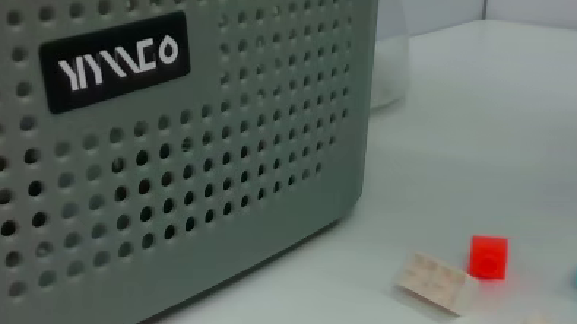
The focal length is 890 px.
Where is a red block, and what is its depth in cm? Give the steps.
Position in the image: (490, 251)
Endpoints: (487, 277), (490, 236)
Span in pixels = sqrt((490 - 487)^2 + (277 - 236)^2) = 41 px
True span: about 1.8 cm
Depth = focal length * true span / span in pixels = 890 * 1.8 / 41 = 39.1 cm
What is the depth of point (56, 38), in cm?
26.4
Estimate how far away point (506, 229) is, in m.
0.43
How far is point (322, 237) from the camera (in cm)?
41.9
